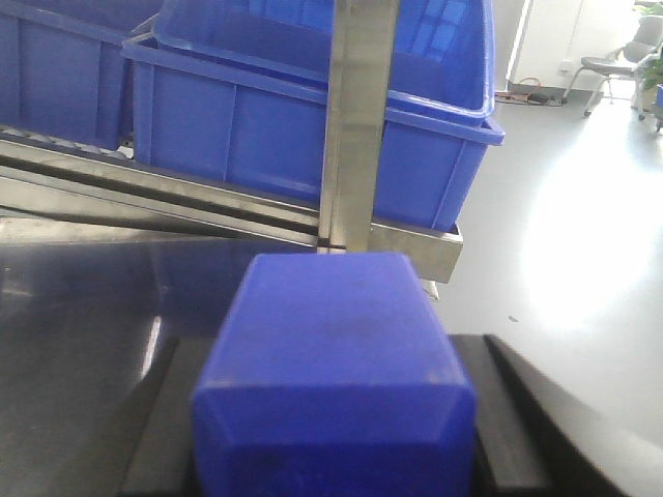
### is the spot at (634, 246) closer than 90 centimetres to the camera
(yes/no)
no

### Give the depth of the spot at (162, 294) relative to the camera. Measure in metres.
Estimated at 0.507 metres.

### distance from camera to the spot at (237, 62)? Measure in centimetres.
60.4 centimetres, roughly.

